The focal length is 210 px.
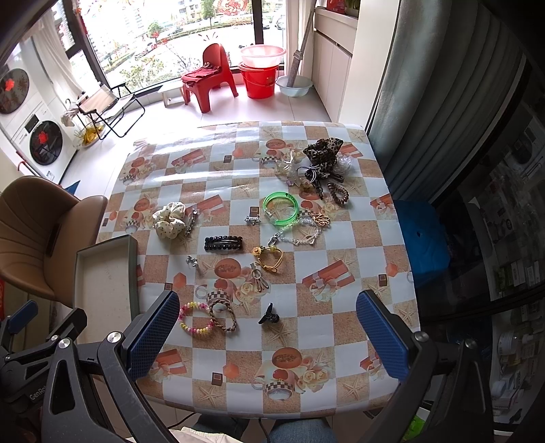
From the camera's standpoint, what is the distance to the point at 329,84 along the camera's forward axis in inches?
45.12

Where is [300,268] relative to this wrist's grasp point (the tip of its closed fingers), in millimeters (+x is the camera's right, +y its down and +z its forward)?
(64, 31, 271)

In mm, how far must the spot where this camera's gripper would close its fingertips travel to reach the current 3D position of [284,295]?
264

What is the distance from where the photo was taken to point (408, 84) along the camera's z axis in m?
0.315

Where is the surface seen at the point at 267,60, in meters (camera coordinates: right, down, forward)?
(0.003, -1.323, 1.209)

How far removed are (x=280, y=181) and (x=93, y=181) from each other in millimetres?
1798

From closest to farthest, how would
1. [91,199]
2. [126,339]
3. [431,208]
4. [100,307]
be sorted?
[126,339] → [100,307] → [431,208] → [91,199]

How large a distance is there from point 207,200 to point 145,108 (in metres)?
2.167

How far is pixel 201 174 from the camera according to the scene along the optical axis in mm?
510

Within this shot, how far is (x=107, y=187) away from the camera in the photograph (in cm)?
127.7

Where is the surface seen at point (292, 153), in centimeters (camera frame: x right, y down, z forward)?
(6.3, -19.6, 49.2)

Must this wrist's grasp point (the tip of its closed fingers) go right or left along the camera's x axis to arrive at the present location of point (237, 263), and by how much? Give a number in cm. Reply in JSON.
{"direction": "left", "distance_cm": 5.9}

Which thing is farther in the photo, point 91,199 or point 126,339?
point 91,199

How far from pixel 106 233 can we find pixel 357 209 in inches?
25.53

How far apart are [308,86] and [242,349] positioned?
6.340ft

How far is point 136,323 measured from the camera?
0.263 ft

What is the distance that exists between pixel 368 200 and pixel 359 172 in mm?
85

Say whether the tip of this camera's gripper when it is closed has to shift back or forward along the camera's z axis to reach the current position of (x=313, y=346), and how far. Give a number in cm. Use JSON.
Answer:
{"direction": "forward", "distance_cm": 20.5}

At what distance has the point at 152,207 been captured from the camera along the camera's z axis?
47.8cm

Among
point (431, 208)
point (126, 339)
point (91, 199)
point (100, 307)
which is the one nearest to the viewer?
point (126, 339)

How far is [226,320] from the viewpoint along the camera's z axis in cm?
36.1

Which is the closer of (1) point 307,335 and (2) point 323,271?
(1) point 307,335

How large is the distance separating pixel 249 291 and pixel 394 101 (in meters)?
0.567

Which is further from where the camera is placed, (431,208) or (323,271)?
(431,208)

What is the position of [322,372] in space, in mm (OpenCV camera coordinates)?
(101, 252, 309)

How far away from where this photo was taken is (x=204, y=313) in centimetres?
36.7

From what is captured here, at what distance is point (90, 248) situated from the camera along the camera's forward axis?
40.3 centimetres
